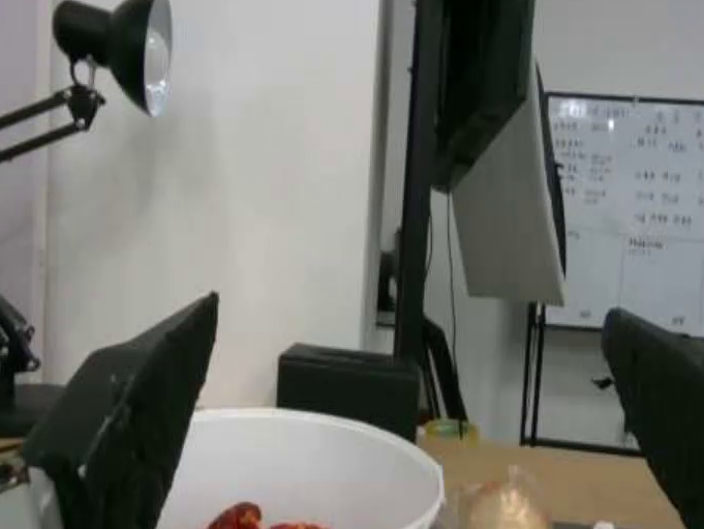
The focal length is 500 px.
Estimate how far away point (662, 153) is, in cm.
276.7
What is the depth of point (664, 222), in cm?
281.2
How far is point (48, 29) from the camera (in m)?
0.81
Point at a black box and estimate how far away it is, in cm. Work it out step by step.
Pixel: (368, 387)
Edges: (278, 366), (416, 402)
Apparent size = sqrt((416 - 278)^2 + (402 - 366)^2) = 143 px
True size ≈ 19.5 cm
Distance = focal length * true size / apparent size = 500 * 19.5 / 143 = 68.2 cm
